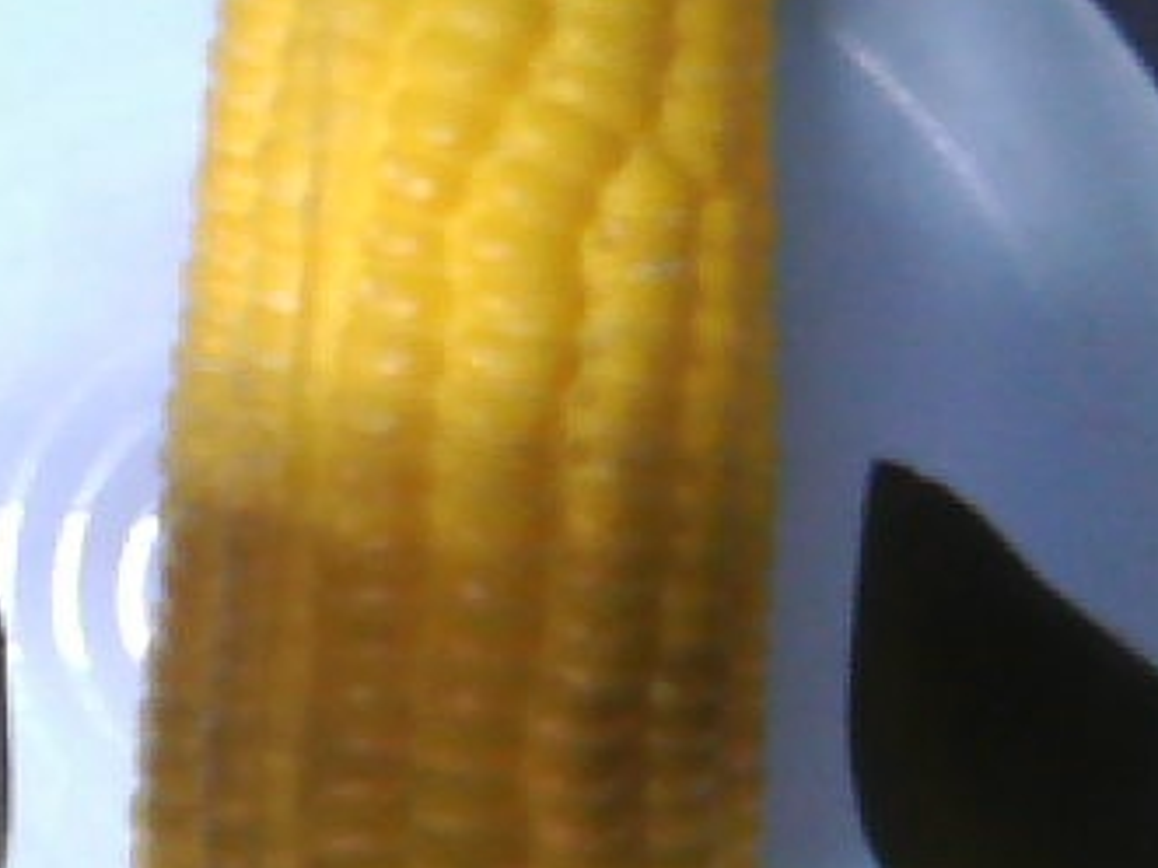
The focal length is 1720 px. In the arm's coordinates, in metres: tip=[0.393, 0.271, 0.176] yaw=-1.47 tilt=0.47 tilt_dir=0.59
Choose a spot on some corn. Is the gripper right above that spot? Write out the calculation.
Corn: pixel (453, 796)
Where the gripper would land: (456, 660)
Offset right in the image ≈ -0.001 m
Offset up in the image ≈ -0.010 m
Image right, in the arm's axes = (cos(yaw), sin(yaw)) = (cos(-1.47), sin(-1.47)) = (0.101, -0.995)
Image up, in the arm's axes = (-sin(yaw), cos(yaw)) = (0.995, 0.101)
Move = offset right × image right + offset up × image up = -0.001 × (0.101, -0.995) + (-0.010) × (0.995, 0.101) = (-0.010, 0.000) m
Goal = tip + move = (0.393, 0.271) + (-0.010, 0.000) = (0.383, 0.271) m
Distance to move = √((-0.010)² + 0.000²) = 0.010 m
Lined up (within 0.02 m)? 0.010 < 0.02, so yes
